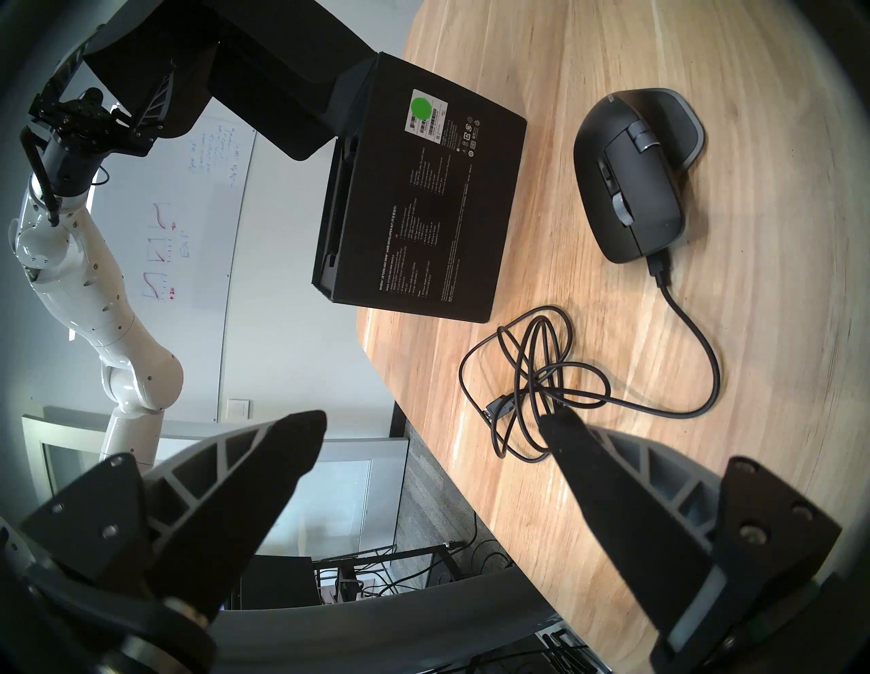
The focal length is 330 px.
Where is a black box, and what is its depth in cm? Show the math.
Location: (421, 190)
Edge pixels: (397, 310), (442, 78)
Size in pixels = √((442 - 397)² + (310 - 78)²) = 236 px
Actual size ≈ 20.7 cm
Distance = focal length · actual size / size in pixels = 330 · 20.7 / 236 = 28.9 cm
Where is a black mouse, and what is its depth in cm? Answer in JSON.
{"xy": [641, 137], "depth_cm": 15.4}
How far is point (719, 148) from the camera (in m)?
0.149
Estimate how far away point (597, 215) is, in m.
0.193
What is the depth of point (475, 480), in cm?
32.0
